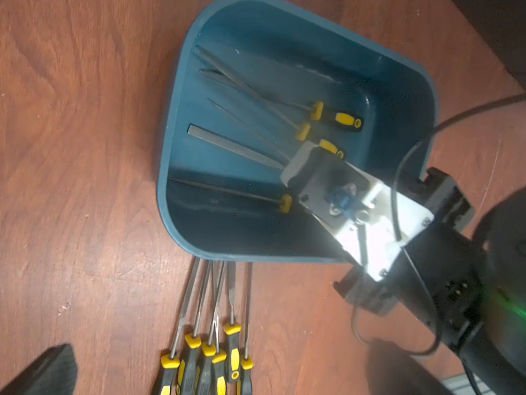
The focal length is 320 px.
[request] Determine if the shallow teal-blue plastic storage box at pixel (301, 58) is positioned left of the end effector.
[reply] No
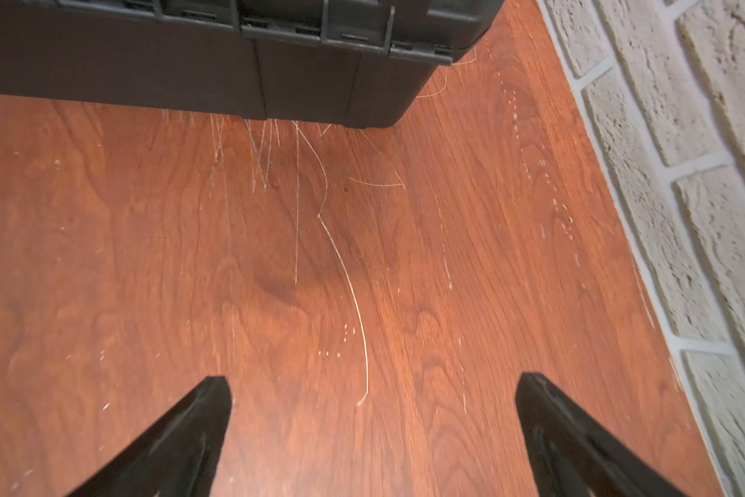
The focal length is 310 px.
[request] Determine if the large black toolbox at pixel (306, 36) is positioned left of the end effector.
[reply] Yes
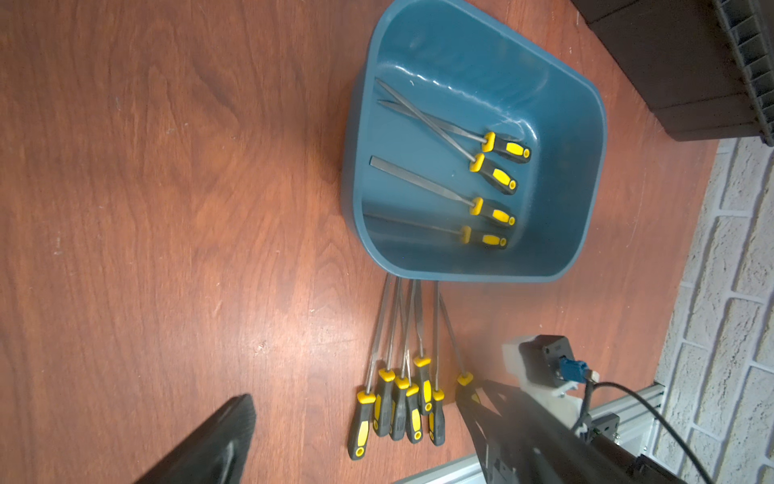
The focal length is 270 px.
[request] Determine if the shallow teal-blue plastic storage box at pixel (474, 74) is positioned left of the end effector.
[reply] No
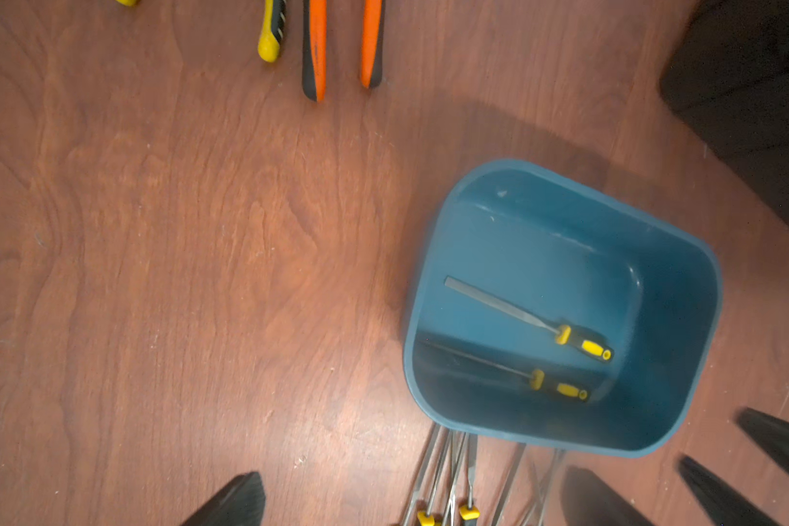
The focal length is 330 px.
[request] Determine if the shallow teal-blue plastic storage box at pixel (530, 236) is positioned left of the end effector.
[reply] No
